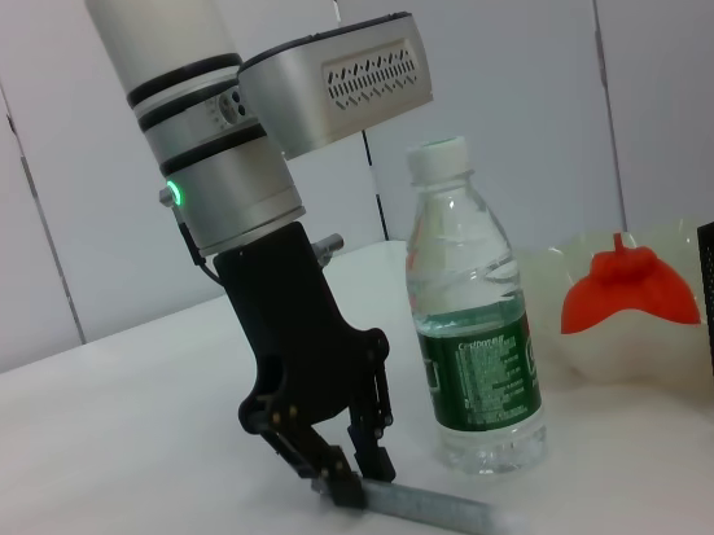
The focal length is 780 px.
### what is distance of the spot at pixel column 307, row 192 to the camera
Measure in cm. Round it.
101 cm.

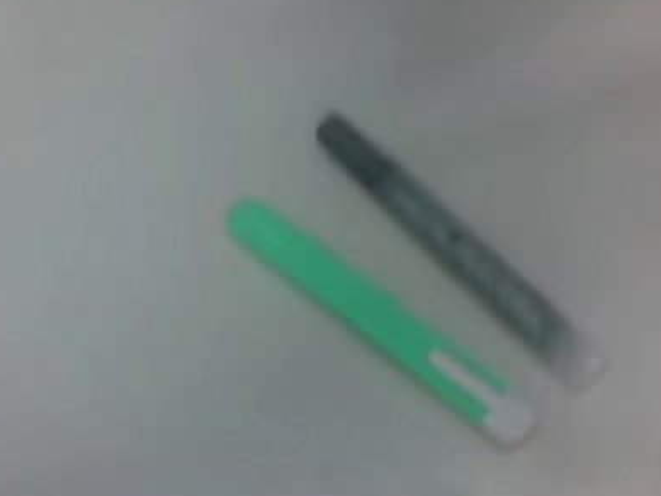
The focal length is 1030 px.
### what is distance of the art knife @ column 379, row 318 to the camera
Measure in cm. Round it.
34 cm.

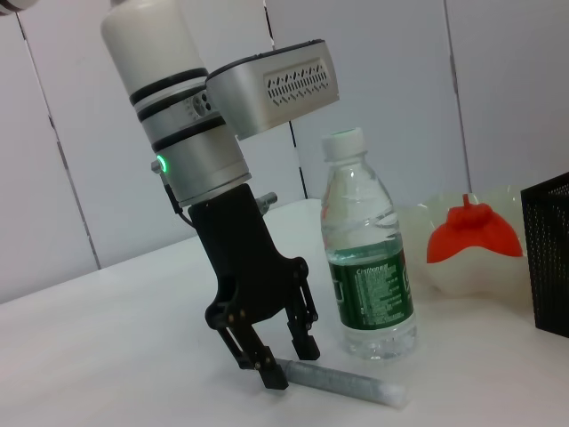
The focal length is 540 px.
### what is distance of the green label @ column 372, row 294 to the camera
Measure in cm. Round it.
41 cm.

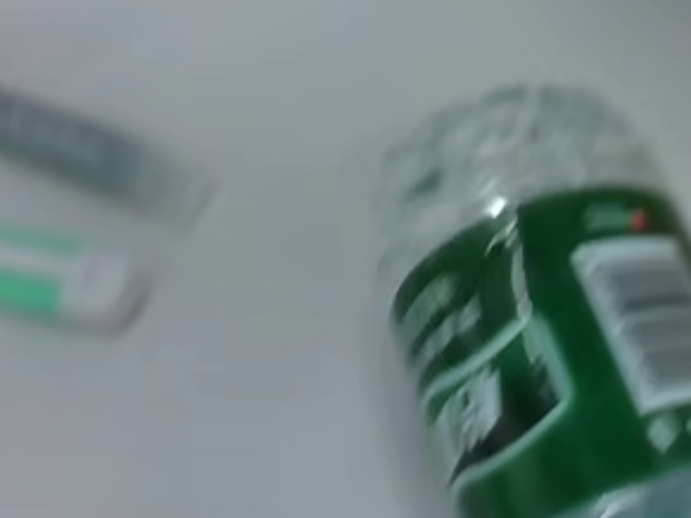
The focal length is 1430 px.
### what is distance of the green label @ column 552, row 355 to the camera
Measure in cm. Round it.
23 cm.

